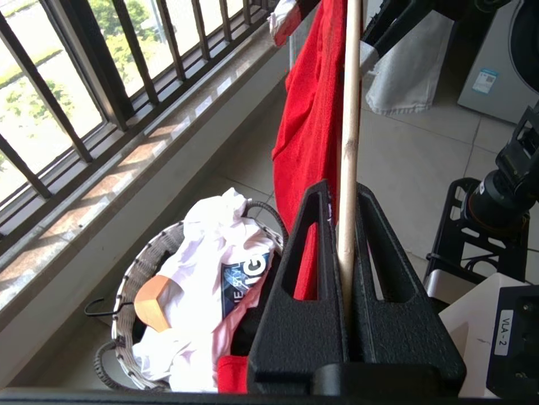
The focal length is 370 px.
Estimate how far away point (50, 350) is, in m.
0.763
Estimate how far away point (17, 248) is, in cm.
68.2
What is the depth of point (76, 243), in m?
0.727
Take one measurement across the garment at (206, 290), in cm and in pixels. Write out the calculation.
True size ≈ 32.5 cm
Opposite edges: (165, 378), (241, 217)
Size in the image = √((241 - 165)² + (378 - 217)²) = 178 px
